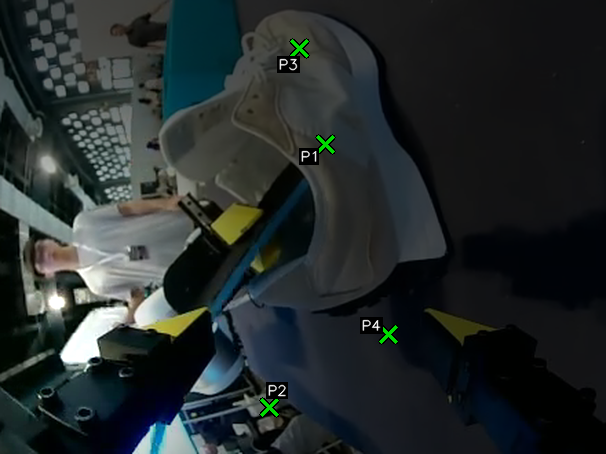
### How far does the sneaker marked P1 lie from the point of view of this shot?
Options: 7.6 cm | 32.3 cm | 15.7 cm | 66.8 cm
15.7 cm

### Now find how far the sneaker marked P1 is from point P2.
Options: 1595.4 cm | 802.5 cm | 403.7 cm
403.7 cm

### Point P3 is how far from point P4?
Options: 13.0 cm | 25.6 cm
25.6 cm

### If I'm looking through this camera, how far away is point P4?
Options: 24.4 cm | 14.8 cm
24.4 cm

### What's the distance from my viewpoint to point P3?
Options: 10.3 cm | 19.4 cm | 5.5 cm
19.4 cm

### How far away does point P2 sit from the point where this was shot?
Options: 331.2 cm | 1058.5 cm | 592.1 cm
331.2 cm

